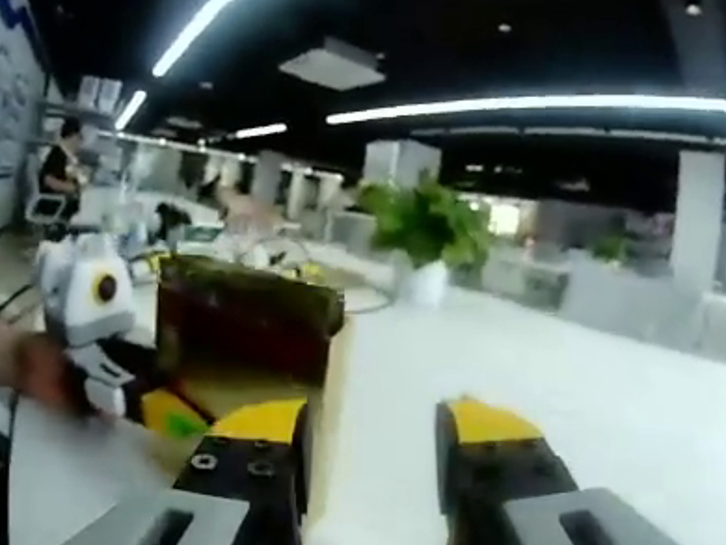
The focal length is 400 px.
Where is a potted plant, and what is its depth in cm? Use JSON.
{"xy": [425, 224], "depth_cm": 96.1}
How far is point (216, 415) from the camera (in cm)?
21.7
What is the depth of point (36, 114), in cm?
394.2
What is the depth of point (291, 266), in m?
1.013
